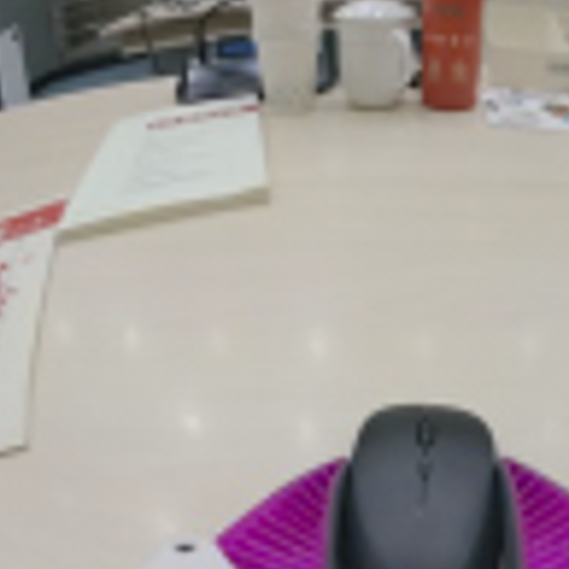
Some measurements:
The distance from the camera to the surface at (61, 507) is 20.9 cm.
Looking through the camera, the surface at (202, 161) is about 45.4 cm away.
The distance between the lens and the surface at (319, 108) is 56.1 cm.
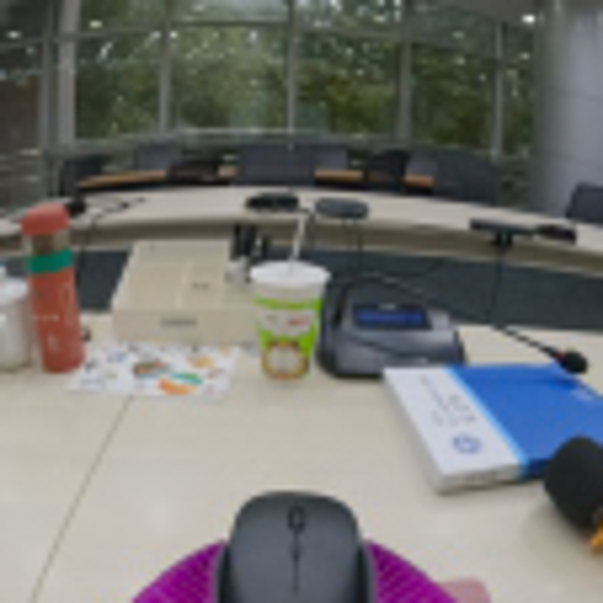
The distance from the camera to the surface at (45, 210) is 51.9 cm.
Looking through the camera, the surface at (264, 141) is about 507.6 cm away.
The distance between the lens and the surface at (253, 29) is 458.3 cm.
